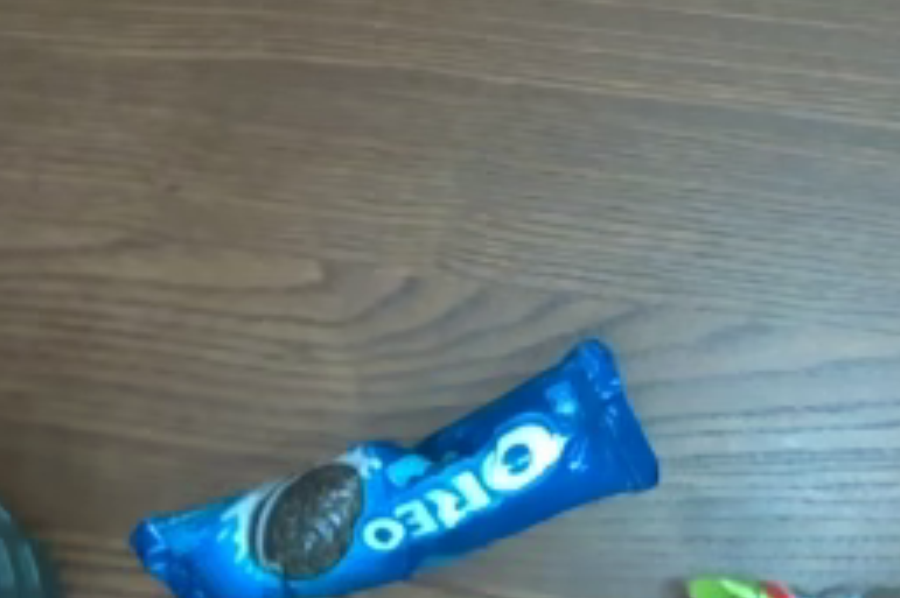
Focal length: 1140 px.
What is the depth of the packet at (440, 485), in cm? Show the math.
Actual size ≈ 18.1 cm
Edges: (176, 597), (628, 406)
Size in the image = √((628 - 176)² + (597 - 406)²) = 491 px
Distance from the camera = focal length × actual size / size in the image = 1140 × 18.1 / 491 = 42.0 cm
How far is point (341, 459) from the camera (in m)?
0.43
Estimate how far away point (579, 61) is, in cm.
49.0
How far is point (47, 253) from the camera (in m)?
0.47
